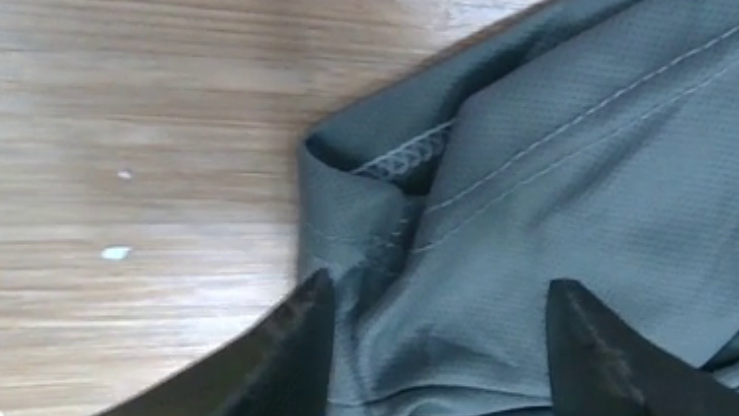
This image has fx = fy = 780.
fingertips to the cloth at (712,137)	6.1 centimeters.
